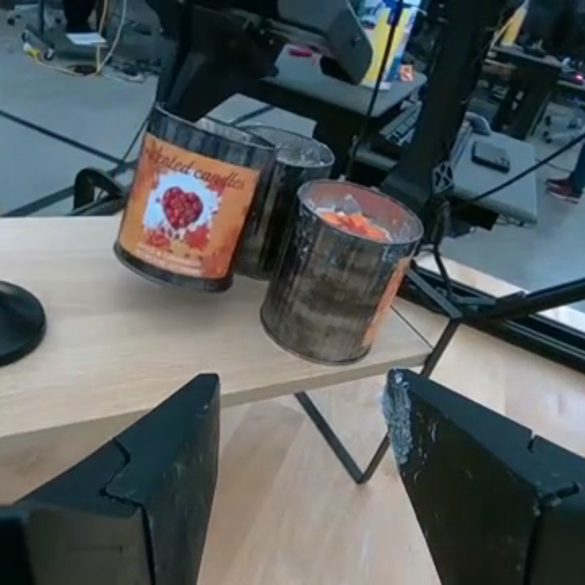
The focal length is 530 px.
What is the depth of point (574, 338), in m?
0.696
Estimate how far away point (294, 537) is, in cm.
38.7
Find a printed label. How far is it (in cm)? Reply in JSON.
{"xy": [187, 210], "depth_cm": 29.4}
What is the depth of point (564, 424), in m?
0.569
